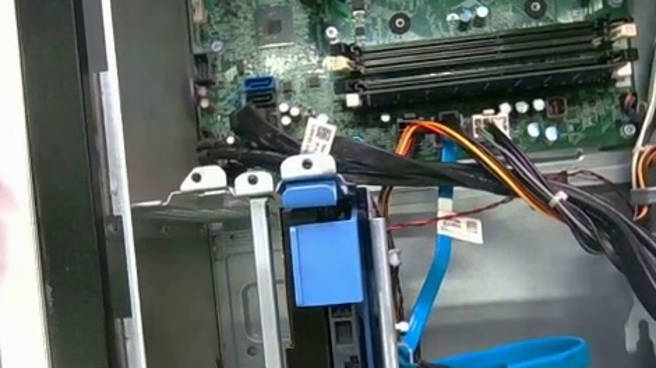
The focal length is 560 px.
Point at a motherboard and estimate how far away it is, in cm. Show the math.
Location: (370, 17)
Opposite edges: (191, 28), (634, 28)
Apparent size = 634 - 191 = 443 px
Real size: about 24.4 cm
Depth = focal length * real size / apparent size = 560 * 24.4 / 443 = 30.8 cm
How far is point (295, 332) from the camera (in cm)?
18.4
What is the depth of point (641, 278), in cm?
21.5
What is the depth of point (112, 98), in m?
0.172
